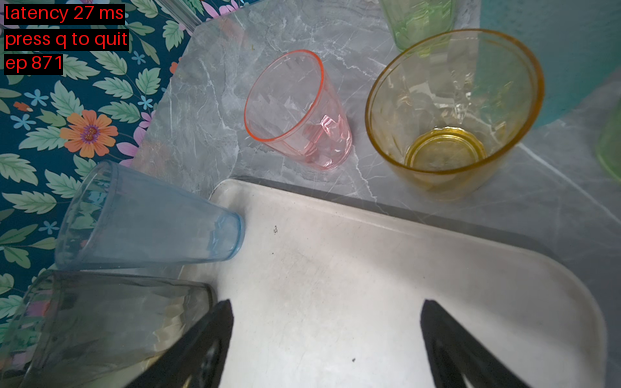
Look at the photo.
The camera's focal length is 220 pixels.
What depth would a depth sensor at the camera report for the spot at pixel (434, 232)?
17.6 centimetres
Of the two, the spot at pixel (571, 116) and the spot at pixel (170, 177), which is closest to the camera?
The spot at pixel (571, 116)
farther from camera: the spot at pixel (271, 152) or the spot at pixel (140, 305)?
The spot at pixel (271, 152)
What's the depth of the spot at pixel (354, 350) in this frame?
18.0 centimetres
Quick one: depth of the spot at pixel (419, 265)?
17.6 centimetres
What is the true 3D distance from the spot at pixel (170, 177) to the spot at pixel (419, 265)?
45.1 centimetres
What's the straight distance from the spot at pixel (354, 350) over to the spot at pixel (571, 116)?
23.8 centimetres
